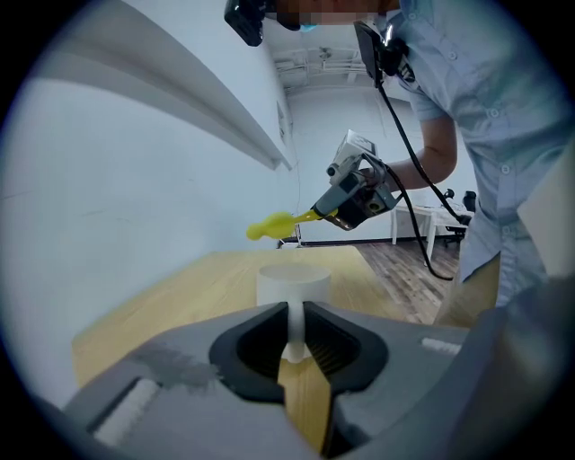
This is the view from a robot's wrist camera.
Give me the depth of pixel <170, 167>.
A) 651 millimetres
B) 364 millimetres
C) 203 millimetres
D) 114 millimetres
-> B
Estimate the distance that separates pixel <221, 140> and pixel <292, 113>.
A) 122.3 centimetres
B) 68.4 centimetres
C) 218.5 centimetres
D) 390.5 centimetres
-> C
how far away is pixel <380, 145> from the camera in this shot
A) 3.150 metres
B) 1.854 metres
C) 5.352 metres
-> B
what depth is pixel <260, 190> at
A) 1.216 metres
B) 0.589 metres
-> A
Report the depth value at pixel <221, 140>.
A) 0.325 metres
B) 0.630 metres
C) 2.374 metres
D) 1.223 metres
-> B
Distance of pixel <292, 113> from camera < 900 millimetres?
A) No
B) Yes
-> A
